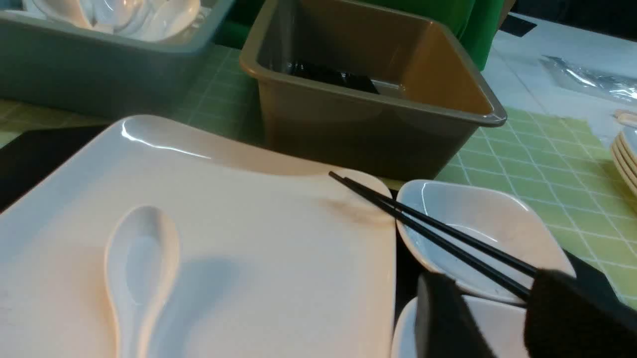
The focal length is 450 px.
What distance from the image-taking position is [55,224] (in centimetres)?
30.2

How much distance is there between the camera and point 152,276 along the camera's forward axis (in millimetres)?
287

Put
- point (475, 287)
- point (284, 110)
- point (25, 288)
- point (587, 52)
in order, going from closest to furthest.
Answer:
point (25, 288)
point (475, 287)
point (284, 110)
point (587, 52)

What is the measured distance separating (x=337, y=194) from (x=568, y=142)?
369 mm

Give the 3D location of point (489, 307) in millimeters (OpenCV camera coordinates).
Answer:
(107, 79, 298)

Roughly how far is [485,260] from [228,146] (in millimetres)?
234

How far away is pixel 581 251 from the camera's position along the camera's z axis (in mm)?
398

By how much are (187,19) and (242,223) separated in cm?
26.0

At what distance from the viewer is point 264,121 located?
40.2 cm

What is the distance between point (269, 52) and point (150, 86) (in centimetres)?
12.8

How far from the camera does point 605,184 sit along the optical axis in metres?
0.510

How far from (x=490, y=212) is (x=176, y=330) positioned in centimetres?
25.9

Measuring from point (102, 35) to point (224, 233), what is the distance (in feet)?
0.592

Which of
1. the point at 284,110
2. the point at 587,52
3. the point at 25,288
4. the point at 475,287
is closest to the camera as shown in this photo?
the point at 25,288

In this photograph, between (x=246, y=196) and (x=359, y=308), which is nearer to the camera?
(x=359, y=308)

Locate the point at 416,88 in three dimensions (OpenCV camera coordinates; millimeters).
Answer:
(116, -129, 588)

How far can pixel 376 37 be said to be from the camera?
0.591 m

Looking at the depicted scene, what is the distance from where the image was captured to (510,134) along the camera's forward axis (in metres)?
0.578

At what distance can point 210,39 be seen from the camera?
0.396 meters

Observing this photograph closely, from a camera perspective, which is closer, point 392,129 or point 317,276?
point 317,276

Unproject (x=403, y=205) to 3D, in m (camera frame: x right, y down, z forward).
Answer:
(0.062, 0.015, 0.363)

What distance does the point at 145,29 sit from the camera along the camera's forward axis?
0.458m

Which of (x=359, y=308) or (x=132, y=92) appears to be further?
(x=132, y=92)
